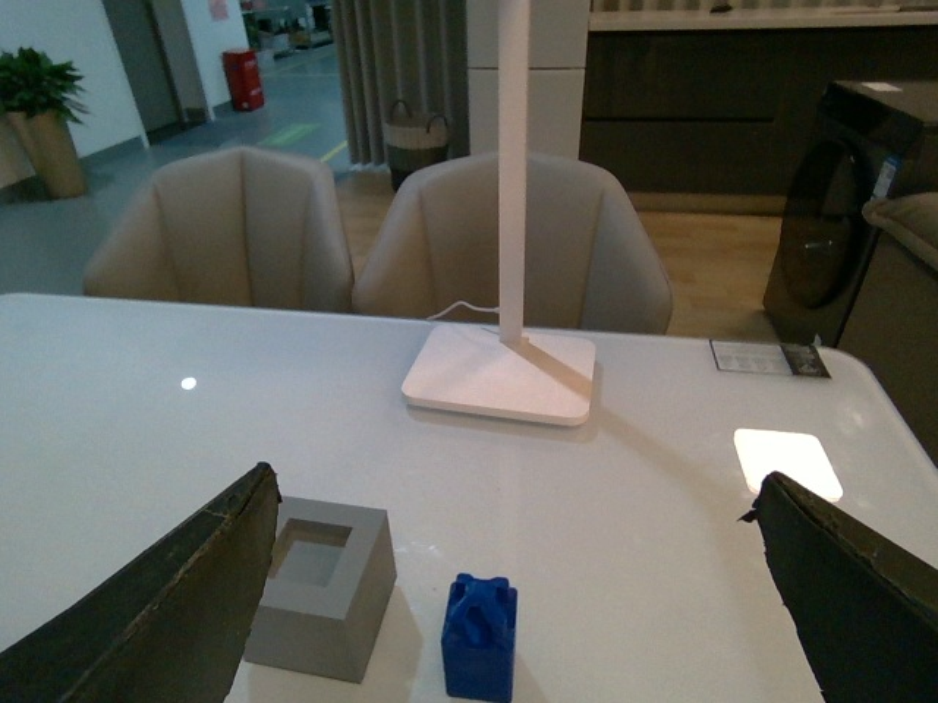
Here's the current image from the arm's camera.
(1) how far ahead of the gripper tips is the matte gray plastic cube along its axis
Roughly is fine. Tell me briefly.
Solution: 0.18m ahead.
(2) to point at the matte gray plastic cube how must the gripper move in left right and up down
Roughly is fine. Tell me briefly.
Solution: Approximately 0.10m left and 0.25m down.
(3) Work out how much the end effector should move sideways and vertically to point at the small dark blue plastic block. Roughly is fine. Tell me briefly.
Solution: About 0.00m left and 0.26m down.
